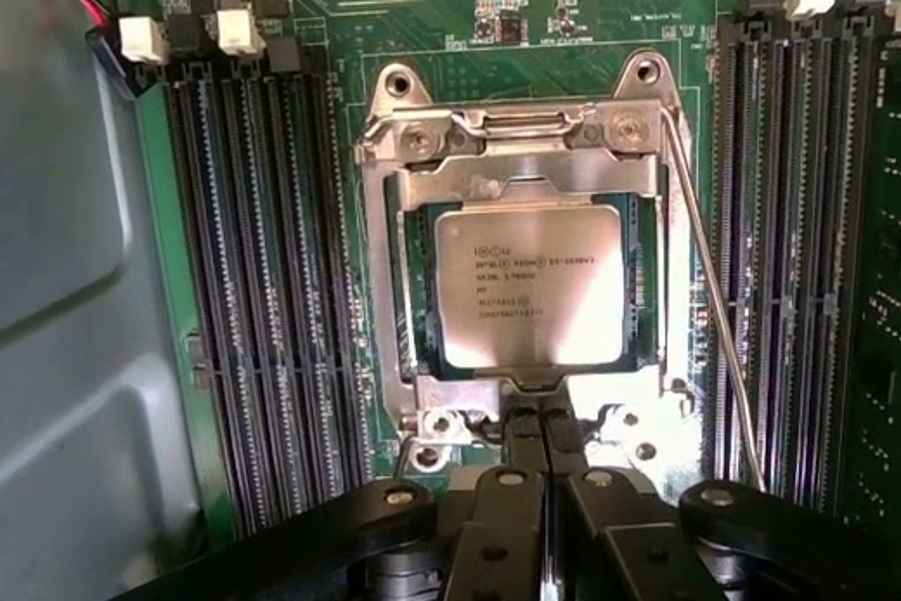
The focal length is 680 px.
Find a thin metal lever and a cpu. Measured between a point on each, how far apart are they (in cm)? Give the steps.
Thin metal lever: at (719, 309), depth ≈ 16.3 cm
Cpu: at (527, 288), depth ≈ 15.8 cm
Offset in the image plane ≈ 4.7 cm
Depth offset = 16.3 − 15.8 = 0.5 cm
Distance = √(offset in the image plane² + depth offset²) = √(4.7² + 0.5²) = 4.7 cm
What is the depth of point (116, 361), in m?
0.153
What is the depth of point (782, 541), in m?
0.088
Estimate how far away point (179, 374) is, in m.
0.174
